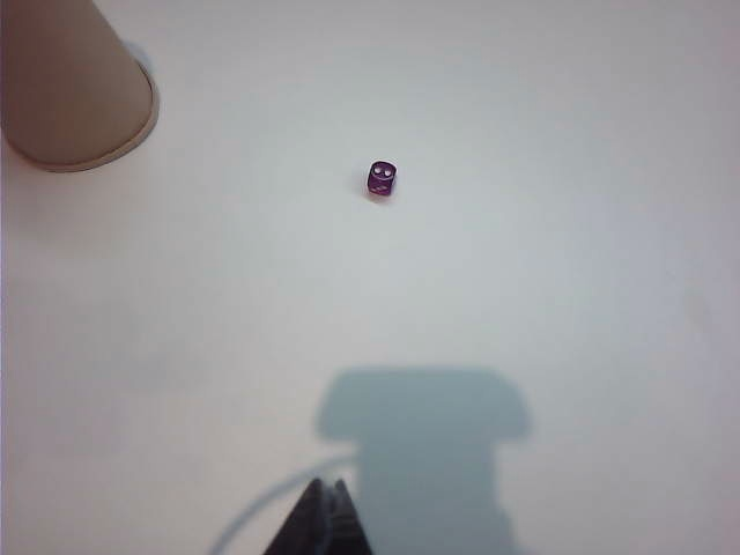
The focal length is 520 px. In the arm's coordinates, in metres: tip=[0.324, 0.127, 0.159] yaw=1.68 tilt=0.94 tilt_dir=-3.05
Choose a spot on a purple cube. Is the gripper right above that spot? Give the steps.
Purple cube: pixel (384, 177)
Spot straight below the gripper: (347, 488)
Offset right in the image ≈ 0.012 m
Offset up in the image ≈ 0.137 m
Image right, in the arm's axes = (cos(yaw), sin(yaw)) = (cos(1.68), sin(1.68)) = (-0.109, 0.994)
Image up, in the arm's axes = (-sin(yaw), cos(yaw)) = (-0.994, -0.109)
Move = offset right × image right + offset up × image up = 0.012 × (-0.109, 0.994) + 0.137 × (-0.994, -0.109) = (-0.137, -0.003) m
New position = tip + move = (0.324, 0.127) + (-0.137, -0.003) = (0.187, 0.124) m
Distance to move = √((-0.137)² + (-0.003)²) = 0.137 m
Lined up (within 0.02 m)? 0.137 ≥ 0.02, so no
